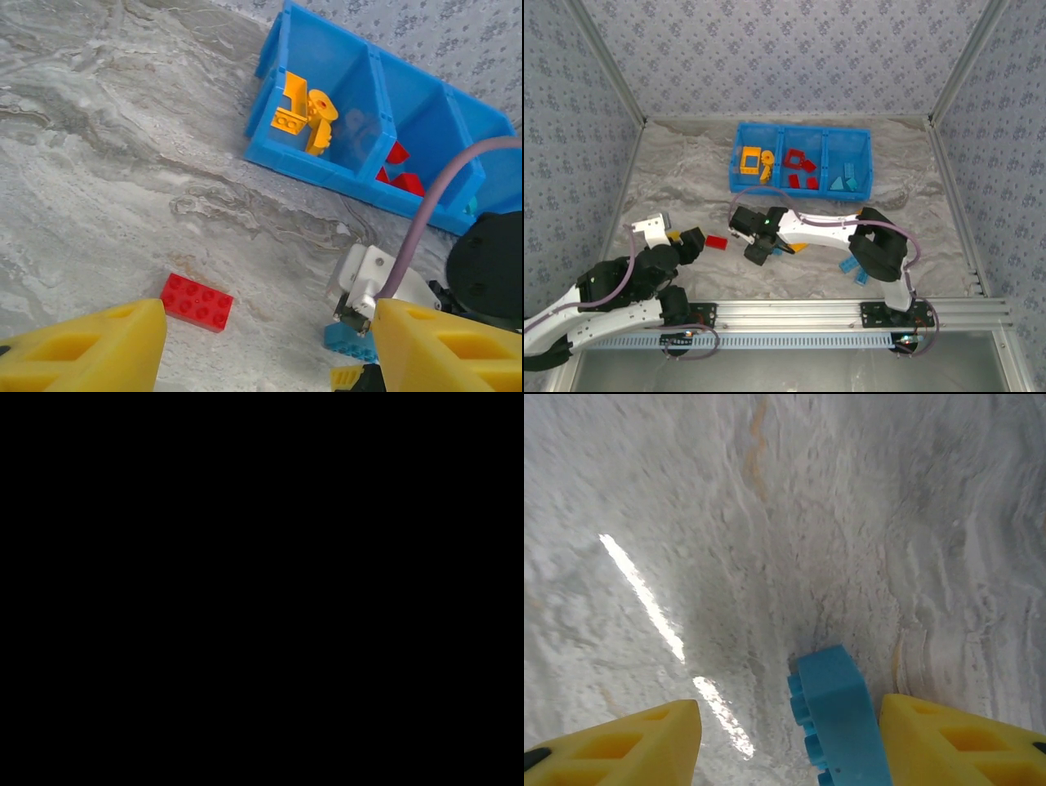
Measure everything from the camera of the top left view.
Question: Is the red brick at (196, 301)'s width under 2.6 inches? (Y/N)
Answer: Y.

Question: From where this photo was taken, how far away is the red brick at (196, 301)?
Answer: About 11.3 inches.

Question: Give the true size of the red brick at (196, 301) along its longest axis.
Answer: About 2.5 inches.

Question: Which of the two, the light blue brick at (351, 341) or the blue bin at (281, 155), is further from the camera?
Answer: The blue bin.

